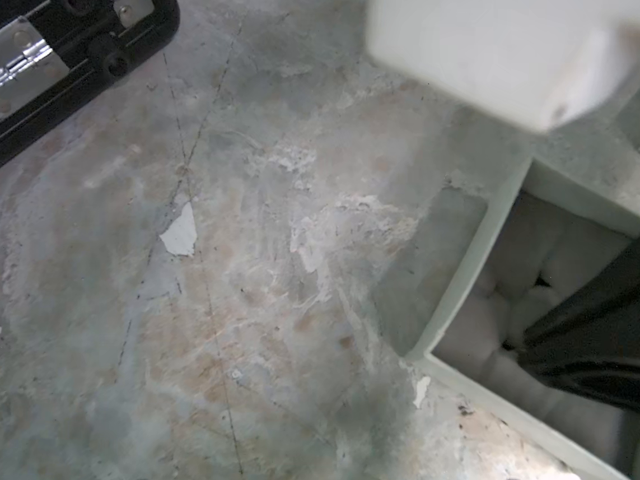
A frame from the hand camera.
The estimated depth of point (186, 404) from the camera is 0.138 meters.
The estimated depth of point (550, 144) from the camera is 0.163 meters.
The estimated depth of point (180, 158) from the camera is 0.169 meters.
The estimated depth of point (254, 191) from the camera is 0.163 meters.
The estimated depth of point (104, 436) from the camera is 0.136 meters.
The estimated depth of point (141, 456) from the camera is 0.134 meters.
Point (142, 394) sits 0.140 meters from the camera.
